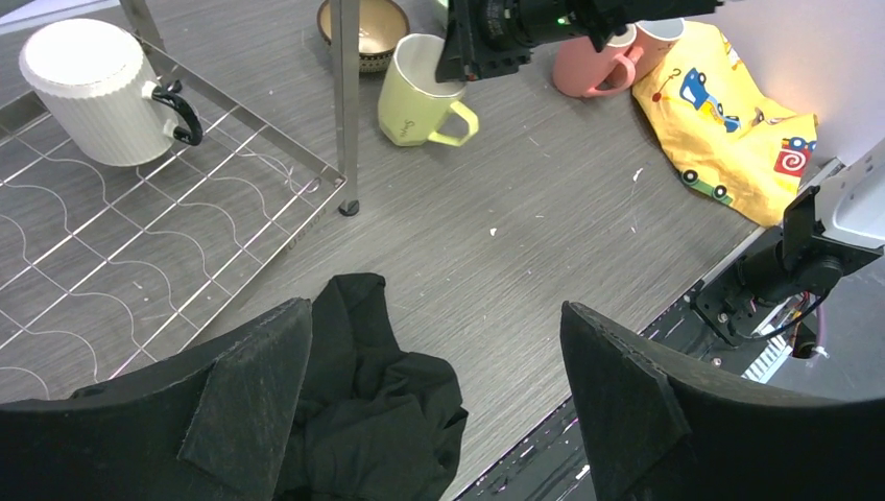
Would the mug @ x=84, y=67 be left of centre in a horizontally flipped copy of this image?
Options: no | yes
no
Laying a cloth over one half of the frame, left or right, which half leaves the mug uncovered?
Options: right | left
right
